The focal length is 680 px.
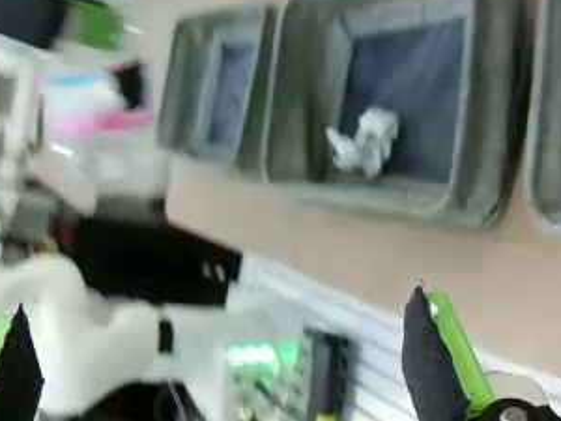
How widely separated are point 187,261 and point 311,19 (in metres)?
1.58

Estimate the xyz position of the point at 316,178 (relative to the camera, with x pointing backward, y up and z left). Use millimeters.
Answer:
(-767, 35, -41)

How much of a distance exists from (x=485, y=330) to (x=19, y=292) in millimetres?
621

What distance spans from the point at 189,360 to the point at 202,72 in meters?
0.45

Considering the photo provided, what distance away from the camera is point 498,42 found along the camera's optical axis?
1.752 feet

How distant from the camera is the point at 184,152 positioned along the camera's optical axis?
1.08 meters

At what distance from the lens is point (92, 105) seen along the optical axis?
0.34m

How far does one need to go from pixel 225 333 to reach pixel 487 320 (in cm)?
55.8

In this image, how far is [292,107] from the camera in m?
0.77

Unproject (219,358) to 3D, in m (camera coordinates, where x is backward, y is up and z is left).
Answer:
(-1.030, -0.225, 0.088)

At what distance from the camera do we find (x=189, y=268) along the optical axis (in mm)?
2266

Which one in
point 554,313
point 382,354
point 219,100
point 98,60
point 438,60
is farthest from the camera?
point 219,100

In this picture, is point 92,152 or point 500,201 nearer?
point 92,152

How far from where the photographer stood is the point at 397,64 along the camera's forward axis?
0.70 metres

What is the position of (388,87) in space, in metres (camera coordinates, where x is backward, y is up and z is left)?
(-0.712, 0.127, -0.115)

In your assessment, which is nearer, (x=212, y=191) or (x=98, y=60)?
(x=98, y=60)

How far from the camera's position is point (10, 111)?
20.157 ft

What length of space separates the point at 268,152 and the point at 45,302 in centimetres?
39.2

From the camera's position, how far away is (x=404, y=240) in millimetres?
670

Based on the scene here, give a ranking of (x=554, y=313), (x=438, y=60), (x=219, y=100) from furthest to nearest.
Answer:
(x=219, y=100)
(x=438, y=60)
(x=554, y=313)

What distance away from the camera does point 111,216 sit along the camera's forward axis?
208.3 centimetres

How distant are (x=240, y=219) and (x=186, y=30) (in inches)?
12.76

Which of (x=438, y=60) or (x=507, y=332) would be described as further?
(x=438, y=60)
